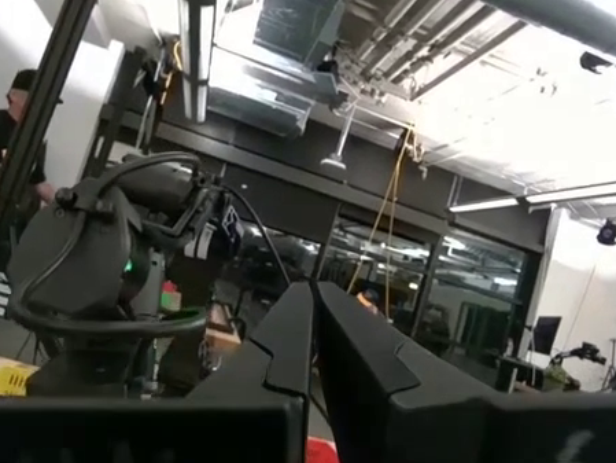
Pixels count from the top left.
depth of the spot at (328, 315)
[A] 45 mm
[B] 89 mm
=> B
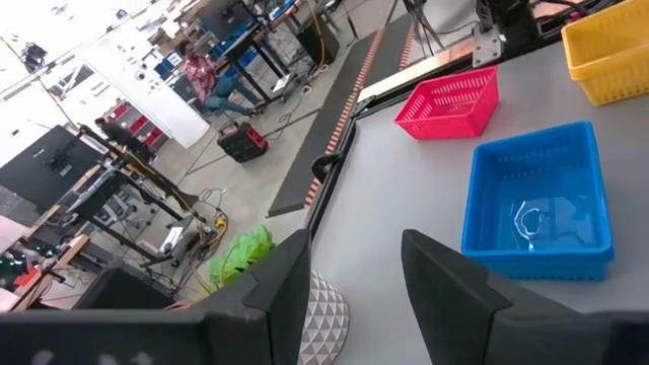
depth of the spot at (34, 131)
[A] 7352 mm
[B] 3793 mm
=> B
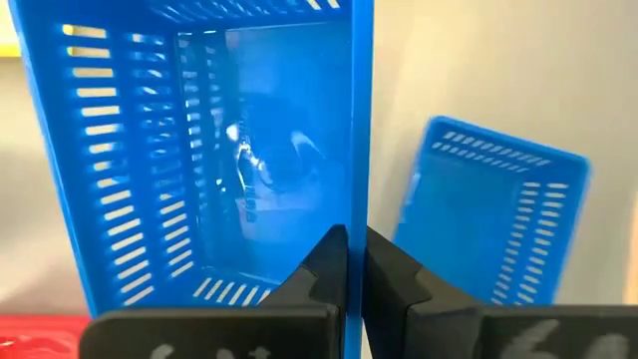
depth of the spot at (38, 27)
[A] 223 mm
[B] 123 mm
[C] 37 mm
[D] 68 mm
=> B
